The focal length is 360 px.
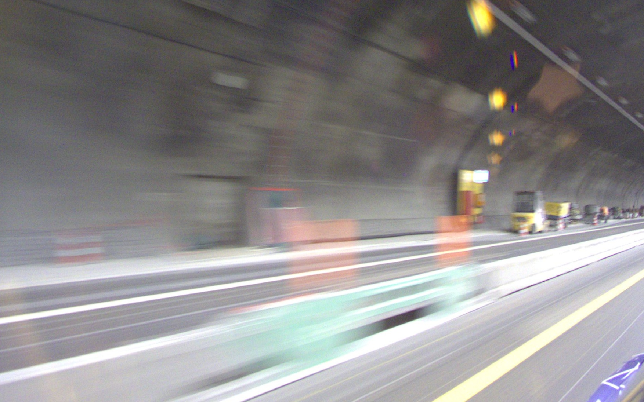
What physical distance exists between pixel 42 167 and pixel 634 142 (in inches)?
1635

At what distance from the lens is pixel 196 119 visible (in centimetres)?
971

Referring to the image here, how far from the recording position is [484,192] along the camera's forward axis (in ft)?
69.5

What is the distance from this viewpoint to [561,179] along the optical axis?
2906 centimetres

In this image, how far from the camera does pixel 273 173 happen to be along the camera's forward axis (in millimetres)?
11709

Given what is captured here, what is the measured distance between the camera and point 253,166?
11.2 m

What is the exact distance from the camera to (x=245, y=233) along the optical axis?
441 inches

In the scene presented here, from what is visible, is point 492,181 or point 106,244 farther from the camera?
point 492,181

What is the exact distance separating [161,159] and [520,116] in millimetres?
17978

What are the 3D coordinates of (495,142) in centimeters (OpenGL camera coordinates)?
(945, 306, -1983)

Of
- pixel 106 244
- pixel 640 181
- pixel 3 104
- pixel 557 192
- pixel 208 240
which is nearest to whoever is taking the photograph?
pixel 3 104

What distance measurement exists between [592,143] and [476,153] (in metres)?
15.1

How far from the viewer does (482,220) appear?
19.4 metres

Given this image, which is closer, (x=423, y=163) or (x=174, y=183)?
(x=174, y=183)

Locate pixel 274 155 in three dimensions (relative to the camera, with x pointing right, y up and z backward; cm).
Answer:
(-153, 140, -1162)

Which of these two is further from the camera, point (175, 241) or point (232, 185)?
point (232, 185)

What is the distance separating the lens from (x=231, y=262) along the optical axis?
8.87 meters

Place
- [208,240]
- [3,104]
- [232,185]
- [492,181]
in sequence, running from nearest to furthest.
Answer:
[3,104] → [208,240] → [232,185] → [492,181]

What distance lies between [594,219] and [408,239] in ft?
78.3

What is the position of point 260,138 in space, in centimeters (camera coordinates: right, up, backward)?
(-187, 183, -1112)

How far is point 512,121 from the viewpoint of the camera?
1910 centimetres

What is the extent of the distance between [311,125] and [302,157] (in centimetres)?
107

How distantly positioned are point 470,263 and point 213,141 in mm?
7511
